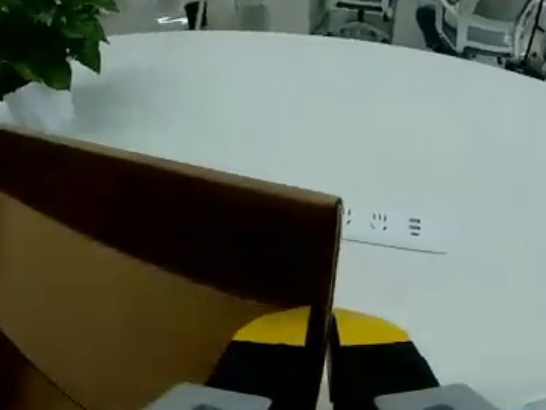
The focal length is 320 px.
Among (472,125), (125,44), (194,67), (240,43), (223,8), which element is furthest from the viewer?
(223,8)

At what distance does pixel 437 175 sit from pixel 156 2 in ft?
17.698

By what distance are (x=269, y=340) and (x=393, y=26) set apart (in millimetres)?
2959

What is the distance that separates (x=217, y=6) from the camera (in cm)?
368.1

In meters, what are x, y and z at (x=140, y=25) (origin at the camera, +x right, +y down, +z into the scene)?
(-1.845, -2.291, 3.492)

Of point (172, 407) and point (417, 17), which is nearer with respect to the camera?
point (172, 407)

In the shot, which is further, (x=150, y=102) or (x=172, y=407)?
(x=150, y=102)

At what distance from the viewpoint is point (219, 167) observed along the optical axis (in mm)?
427

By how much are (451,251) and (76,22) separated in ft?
2.090

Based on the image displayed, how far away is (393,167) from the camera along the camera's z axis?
0.407m

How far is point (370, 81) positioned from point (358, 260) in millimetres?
405

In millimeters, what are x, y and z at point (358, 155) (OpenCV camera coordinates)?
(118, -67, 428)

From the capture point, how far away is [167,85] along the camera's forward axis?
0.607 m

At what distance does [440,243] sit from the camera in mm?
323

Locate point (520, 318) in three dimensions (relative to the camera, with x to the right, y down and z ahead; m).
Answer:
(0.252, 0.130, 0.246)

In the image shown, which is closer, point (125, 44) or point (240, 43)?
point (240, 43)

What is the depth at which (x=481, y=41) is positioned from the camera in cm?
149.7

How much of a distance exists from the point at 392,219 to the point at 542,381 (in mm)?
260

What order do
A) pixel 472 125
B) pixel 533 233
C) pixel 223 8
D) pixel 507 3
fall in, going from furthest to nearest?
pixel 223 8 → pixel 507 3 → pixel 472 125 → pixel 533 233

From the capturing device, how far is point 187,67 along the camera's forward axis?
0.661m

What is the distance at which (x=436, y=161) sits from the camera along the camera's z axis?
411 mm

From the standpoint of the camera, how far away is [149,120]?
519mm

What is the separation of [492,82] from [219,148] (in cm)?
62.8
